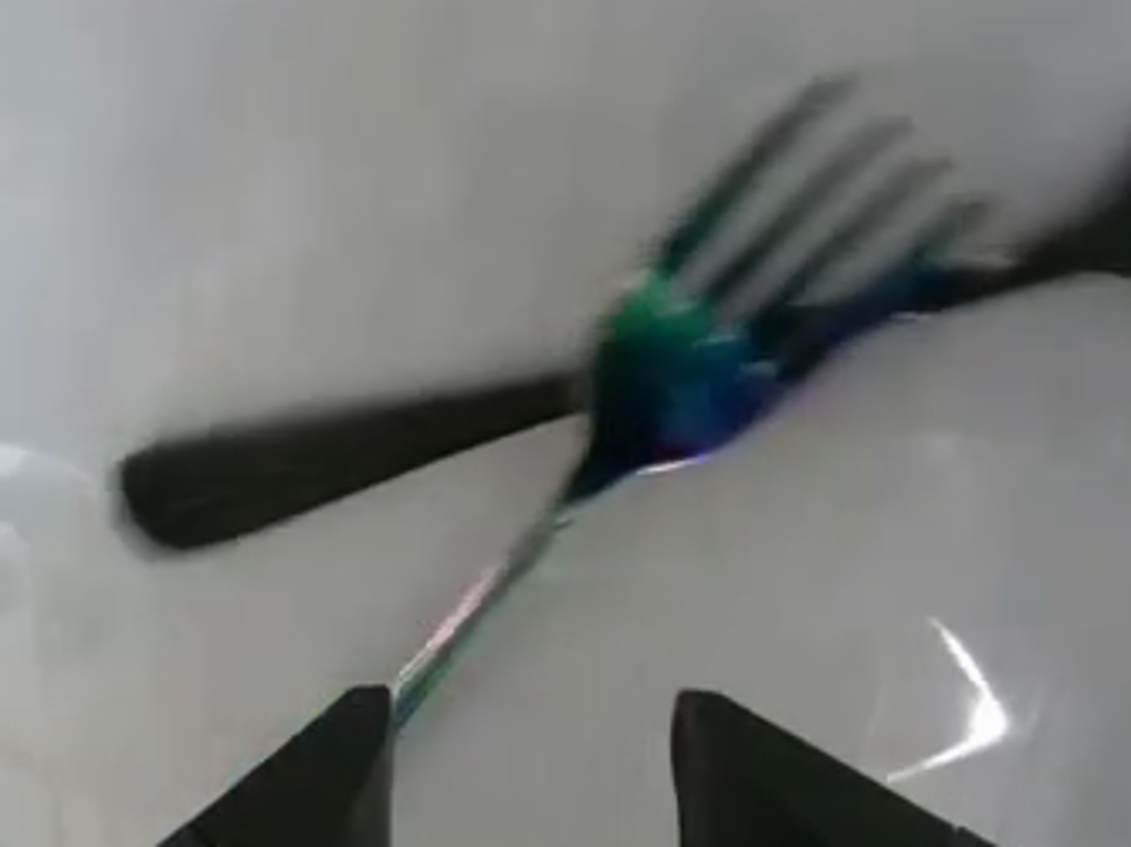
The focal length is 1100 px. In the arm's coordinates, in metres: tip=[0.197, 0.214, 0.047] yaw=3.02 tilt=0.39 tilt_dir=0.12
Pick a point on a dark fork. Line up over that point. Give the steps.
Dark fork: at (766, 330)
Where the gripper would land: (643, 537)
Error right in the picture ≈ 0.013 m
Error up in the picture ≈ 0.030 m
Picture right, in the arm's axes = (cos(yaw), sin(yaw)) = (cos(3.02), sin(3.02)) = (-0.993, 0.121)
Picture up, in the arm's axes = (-sin(yaw), cos(yaw)) = (-0.121, -0.993)
Move = error right × picture right + error up × picture up = 0.013 × (-0.993, 0.121) + 0.030 × (-0.121, -0.993) = (-0.017, -0.028) m
Goal = tip + move = (0.197, 0.214) + (-0.017, -0.028) = (0.180, 0.186) m
Length of the move = √((-0.017)² + (-0.028)²) = 0.033 m
Lined up before the move (within 0.02 m)? 0.033 ≥ 0.02, so no
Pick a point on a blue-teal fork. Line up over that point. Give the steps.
Blue-teal fork: at (648, 398)
Where the gripper would land: (643, 537)
Error right in the picture ≈ 0.000 m
Error up in the picture ≈ 0.020 m
Picture right, in the arm's axes = (cos(yaw), sin(yaw)) = (cos(3.02), sin(3.02)) = (-0.993, 0.121)
Picture up, in the arm's axes = (-sin(yaw), cos(yaw)) = (-0.121, -0.993)
Move = error right × picture right + error up × picture up = 0.000 × (-0.993, 0.121) + 0.020 × (-0.121, -0.993) = (-0.002, -0.020) m
Goal = tip + move = (0.197, 0.214) + (-0.002, -0.020) = (0.195, 0.194) m
Length of the move = √((-0.002)² + (-0.020)²) = 0.02010 m
Lined up before the move (within 0.02 m)? 0.02010 ≥ 0.02, so no
